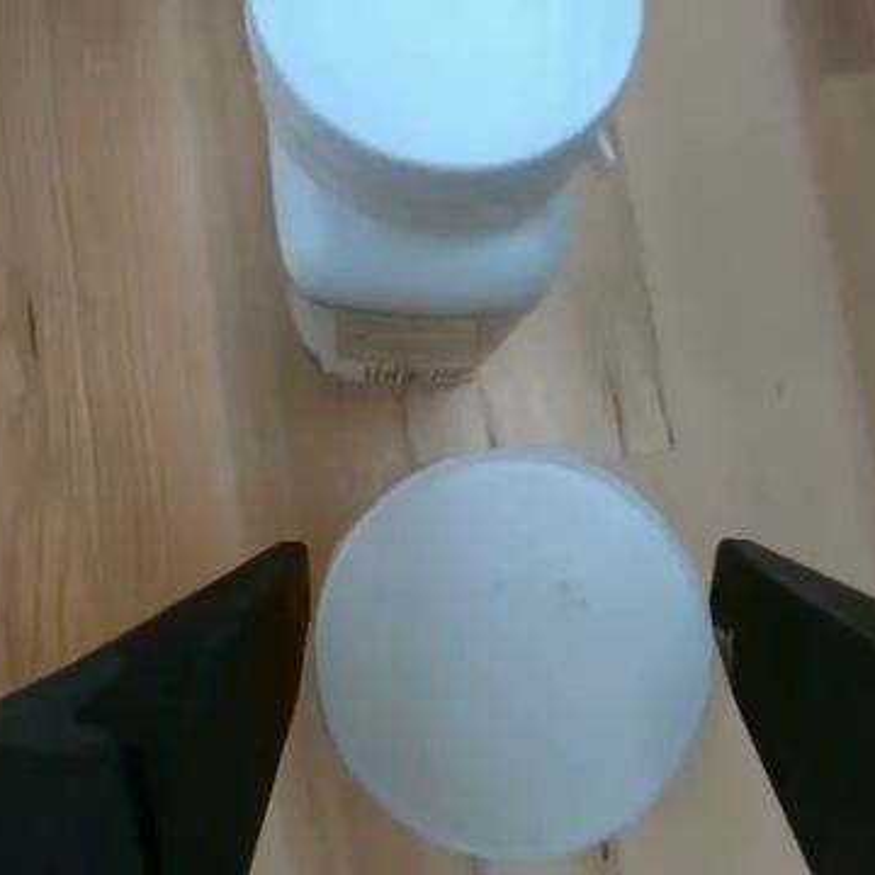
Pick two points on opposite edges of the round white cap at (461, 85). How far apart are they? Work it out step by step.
Real size ~ 3.3 cm
Opposite edges: (285, 85), (623, 85)
Size in the image = 623 - 285 = 338 px
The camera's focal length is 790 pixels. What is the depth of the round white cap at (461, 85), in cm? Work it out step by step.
Distance = focal length * real size / size in the image = 790 * 3.3 / 338 = 7.7 cm
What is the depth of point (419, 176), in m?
0.076
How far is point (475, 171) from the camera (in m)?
0.076
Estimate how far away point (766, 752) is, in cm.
9.1
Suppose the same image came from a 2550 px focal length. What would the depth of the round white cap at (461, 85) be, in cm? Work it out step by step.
Distance = focal length * real size / size in the image = 2550 * 3.3 / 338 = 24.9 cm
